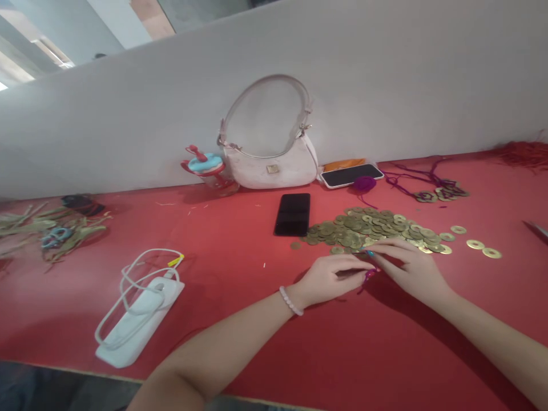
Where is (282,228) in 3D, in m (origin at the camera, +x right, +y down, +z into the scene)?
(0.022, 0.071, 0.414)

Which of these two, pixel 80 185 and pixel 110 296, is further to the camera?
pixel 80 185

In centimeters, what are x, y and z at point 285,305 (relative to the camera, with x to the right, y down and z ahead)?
(1.7, 18.9, 25.6)

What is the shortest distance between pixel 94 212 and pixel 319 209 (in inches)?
31.23

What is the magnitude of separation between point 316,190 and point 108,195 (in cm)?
85.6

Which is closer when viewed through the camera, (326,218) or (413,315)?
(413,315)

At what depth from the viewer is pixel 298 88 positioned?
1.175ft

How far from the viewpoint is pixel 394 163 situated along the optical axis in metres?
0.496

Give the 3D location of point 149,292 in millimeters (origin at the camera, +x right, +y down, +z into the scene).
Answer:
(-232, 216, 345)

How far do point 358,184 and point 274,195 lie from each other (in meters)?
0.222

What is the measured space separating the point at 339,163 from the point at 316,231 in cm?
28.3

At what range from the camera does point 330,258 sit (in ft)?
0.866

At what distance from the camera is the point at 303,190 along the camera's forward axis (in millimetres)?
495

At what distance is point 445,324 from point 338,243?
0.194m

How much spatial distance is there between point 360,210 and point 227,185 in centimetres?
37.5

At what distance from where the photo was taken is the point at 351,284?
0.243 meters

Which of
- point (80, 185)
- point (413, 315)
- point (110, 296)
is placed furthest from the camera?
point (80, 185)

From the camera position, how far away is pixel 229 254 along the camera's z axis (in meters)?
0.399

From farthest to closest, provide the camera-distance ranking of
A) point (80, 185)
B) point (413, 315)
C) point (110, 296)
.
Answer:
point (80, 185)
point (110, 296)
point (413, 315)

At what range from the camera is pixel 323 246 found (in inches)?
14.10

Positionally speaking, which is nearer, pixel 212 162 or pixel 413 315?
pixel 413 315

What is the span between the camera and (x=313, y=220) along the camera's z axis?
40.8cm

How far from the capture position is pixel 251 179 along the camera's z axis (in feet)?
1.662
